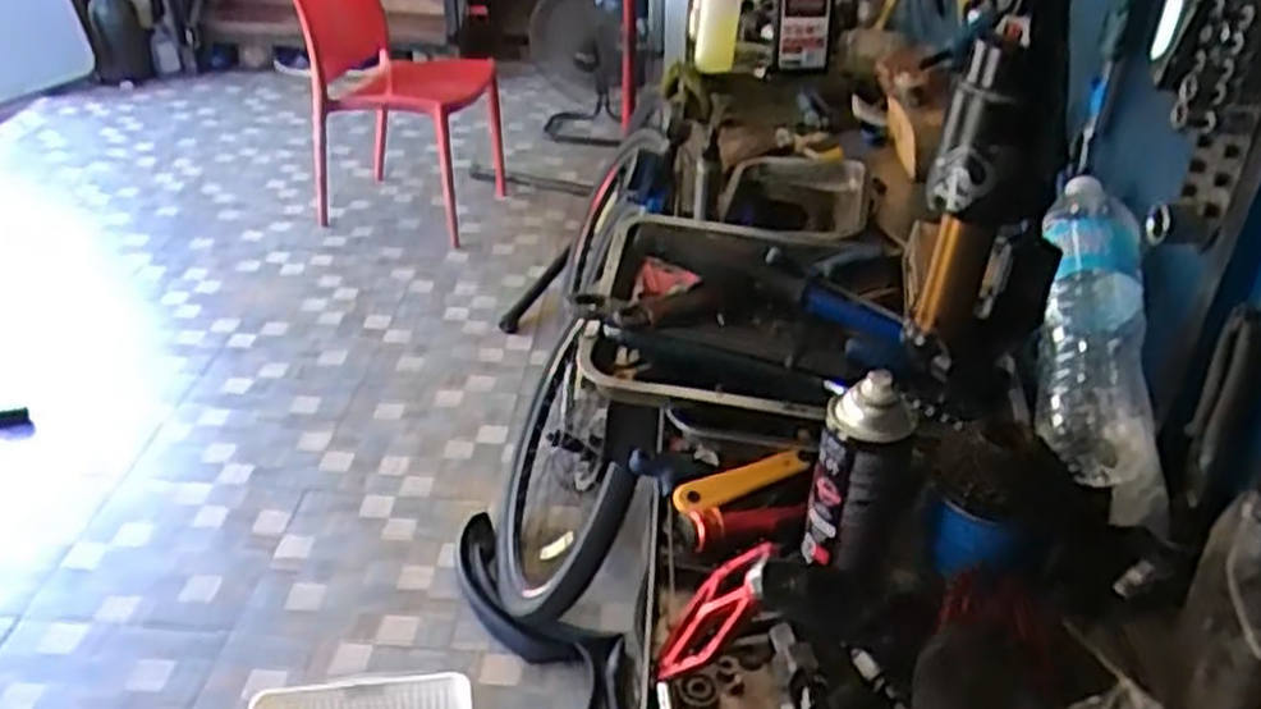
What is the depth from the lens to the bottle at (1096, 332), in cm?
88.3
